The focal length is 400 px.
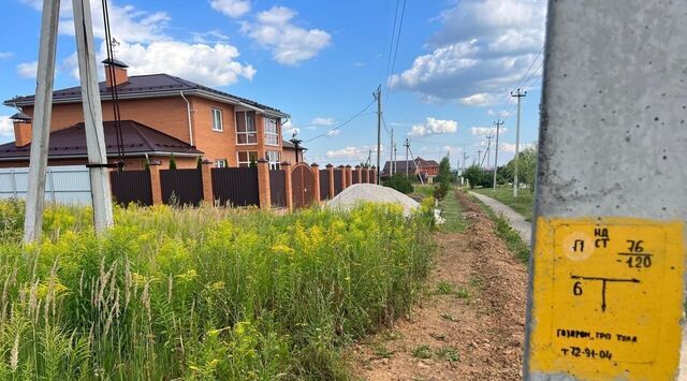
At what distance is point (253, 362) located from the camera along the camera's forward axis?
7.82 ft

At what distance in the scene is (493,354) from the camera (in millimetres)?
3199

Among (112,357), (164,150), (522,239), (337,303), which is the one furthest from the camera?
(164,150)

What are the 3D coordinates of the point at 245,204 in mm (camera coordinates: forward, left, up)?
(15625, 3846, -546)

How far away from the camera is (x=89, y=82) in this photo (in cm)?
516

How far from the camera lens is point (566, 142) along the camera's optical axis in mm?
857

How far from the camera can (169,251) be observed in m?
3.37

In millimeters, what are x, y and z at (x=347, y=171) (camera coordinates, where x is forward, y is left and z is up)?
(25969, -244, 1257)

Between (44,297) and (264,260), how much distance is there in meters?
1.54

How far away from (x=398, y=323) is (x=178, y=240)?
233 centimetres

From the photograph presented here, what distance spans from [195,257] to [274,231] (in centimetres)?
157

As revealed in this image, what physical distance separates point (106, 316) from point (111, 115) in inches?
944

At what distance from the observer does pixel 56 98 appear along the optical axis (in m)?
22.9

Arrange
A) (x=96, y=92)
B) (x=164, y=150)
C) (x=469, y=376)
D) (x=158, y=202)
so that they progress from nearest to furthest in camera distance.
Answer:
(x=469, y=376) < (x=96, y=92) < (x=158, y=202) < (x=164, y=150)

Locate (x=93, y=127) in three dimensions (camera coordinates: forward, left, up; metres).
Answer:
(5.21, 3.26, 0.83)

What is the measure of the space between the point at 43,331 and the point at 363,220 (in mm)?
3958

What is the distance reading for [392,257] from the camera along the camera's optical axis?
444cm

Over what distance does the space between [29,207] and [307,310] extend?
179 inches

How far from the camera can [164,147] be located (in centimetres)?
1964

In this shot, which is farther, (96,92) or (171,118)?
(171,118)

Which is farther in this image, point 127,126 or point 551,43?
point 127,126

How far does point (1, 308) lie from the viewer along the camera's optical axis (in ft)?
8.77

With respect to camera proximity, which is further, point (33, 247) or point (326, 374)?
point (33, 247)
